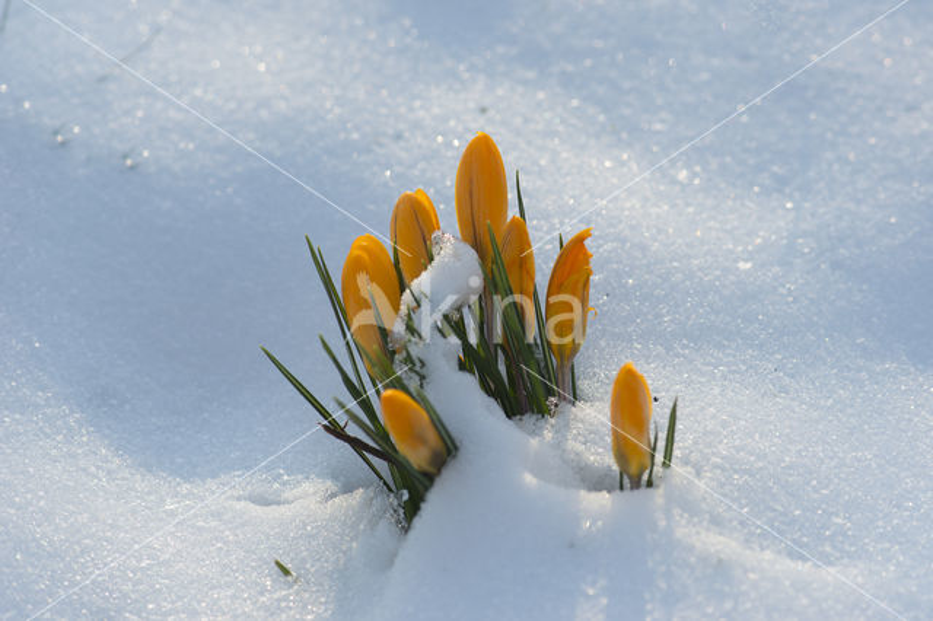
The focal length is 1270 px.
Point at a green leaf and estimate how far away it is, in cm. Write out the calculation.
Position in the image: (652, 462)
Edge pixels: (649, 486), (656, 426)
Span in pixels = sqrt((656 - 649)^2 + (486 - 426)^2) = 60 px
Actual span ≈ 1.8 cm
Distance = focal length * actual span / span in pixels = 1270 * 1.8 / 60 = 38.1 cm
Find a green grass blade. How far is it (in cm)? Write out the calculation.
Position in the image: (669, 436)
Edge pixels: (666, 467), (675, 397)
Span in pixels = sqrt((675 - 666)^2 + (467 - 397)^2) = 71 px
Actual span ≈ 2.2 cm
Distance = focal length * actual span / span in pixels = 1270 * 2.2 / 71 = 39.4 cm
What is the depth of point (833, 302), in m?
0.491
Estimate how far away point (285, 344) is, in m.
0.496
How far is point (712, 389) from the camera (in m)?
0.447
